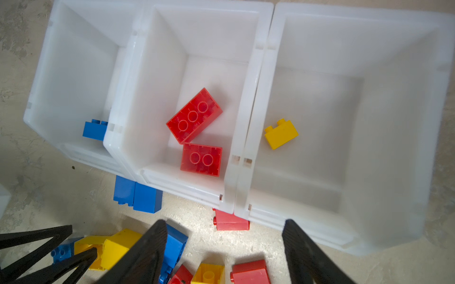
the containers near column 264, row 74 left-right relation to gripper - Right
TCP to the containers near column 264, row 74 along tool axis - 7.4 cm
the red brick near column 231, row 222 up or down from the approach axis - Down
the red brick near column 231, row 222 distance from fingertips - 10.3 cm
